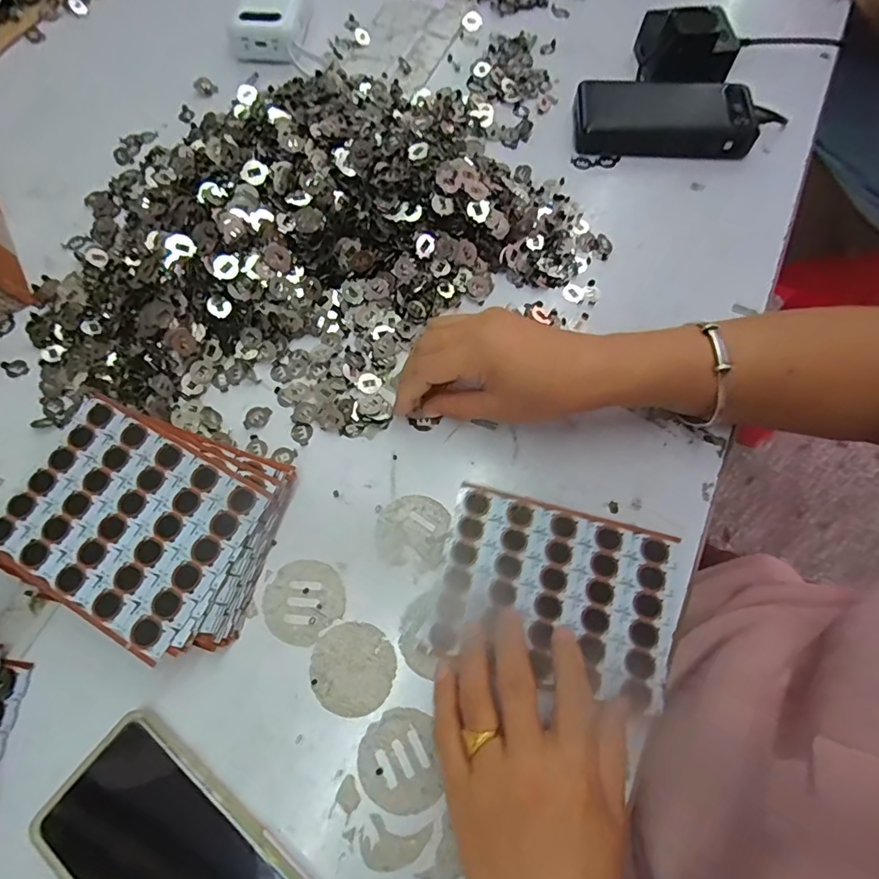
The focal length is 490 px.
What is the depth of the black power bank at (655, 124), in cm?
45.1
